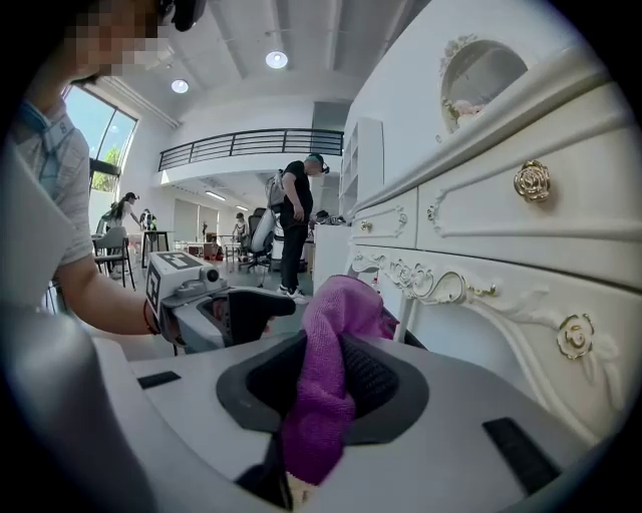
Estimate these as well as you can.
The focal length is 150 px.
Quick one: depth of the spot at pixel (276,259)?

It's about 279 cm away.

From this vantage point, how far off is the spot at pixel (182,246)?

369 cm, roughly.

Work out how far the spot at pixel (434,339) is from the spot at pixel (201,228).

About 658 cm apart.

